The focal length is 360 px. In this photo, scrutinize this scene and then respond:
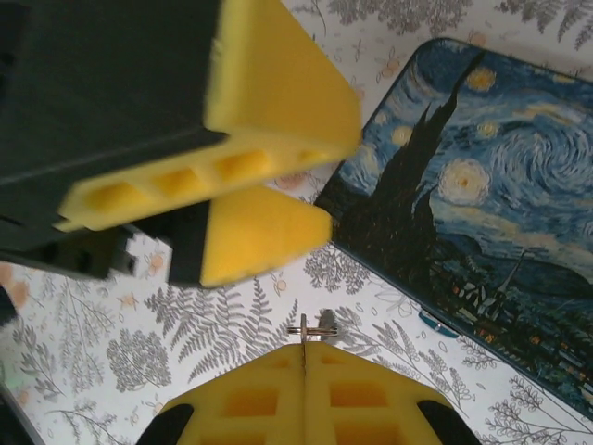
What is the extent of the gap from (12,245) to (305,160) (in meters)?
0.058

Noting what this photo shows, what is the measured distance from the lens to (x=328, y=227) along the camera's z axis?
0.540 feet

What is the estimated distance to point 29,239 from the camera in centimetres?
6.7

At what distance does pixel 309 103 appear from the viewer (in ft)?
0.225

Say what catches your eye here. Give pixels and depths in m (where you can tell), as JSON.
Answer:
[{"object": "Starry Night box", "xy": [482, 186], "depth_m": 0.171}, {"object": "key", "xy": [311, 327]}, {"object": "padlock", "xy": [434, 322]}]

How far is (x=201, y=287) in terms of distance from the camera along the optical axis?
0.165m

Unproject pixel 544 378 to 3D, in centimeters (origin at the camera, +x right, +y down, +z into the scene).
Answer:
(10.0, 6.4, 14.6)

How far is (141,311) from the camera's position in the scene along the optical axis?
0.320m

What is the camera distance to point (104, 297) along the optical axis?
33.9 cm

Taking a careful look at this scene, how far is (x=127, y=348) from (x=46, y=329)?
10.9cm

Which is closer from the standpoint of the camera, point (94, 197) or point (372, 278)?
point (94, 197)

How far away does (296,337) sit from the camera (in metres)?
0.263

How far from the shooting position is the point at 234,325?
284 mm

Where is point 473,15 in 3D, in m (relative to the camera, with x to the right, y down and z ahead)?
(0.132, -0.157, 0.271)

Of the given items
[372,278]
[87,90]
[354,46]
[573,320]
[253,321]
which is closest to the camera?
[87,90]

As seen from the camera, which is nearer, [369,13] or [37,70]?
[37,70]

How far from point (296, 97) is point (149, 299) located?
300mm

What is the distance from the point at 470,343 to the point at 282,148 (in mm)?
211
